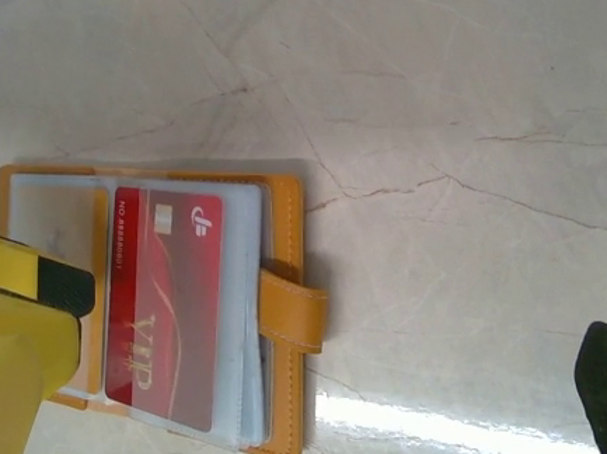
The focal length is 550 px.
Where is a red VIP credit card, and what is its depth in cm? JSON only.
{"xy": [167, 234], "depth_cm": 21.0}
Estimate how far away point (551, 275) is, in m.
0.168
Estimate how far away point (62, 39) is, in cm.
25.3
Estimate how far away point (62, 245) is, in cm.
23.7
